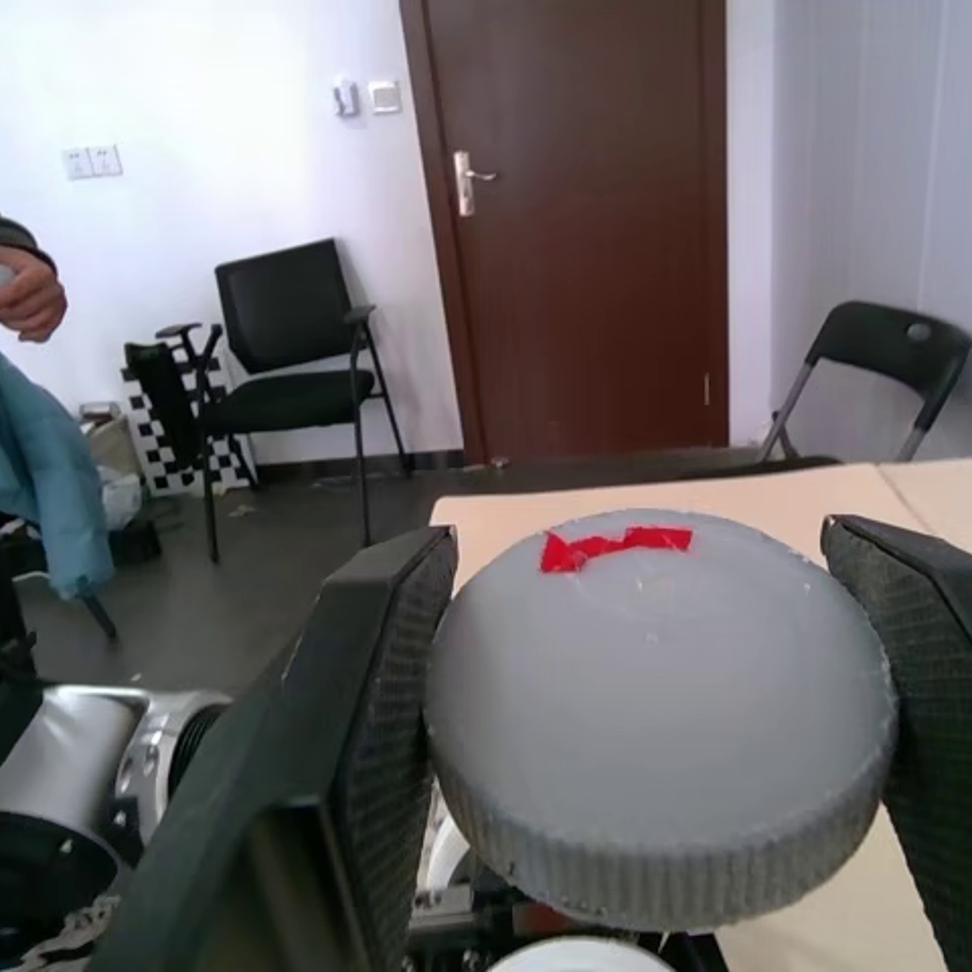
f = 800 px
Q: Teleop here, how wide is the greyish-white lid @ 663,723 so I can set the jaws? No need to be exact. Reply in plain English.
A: About 5 centimeters across.
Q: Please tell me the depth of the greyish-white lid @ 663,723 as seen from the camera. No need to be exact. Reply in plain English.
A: It's roughly 8 centimeters from the lens.
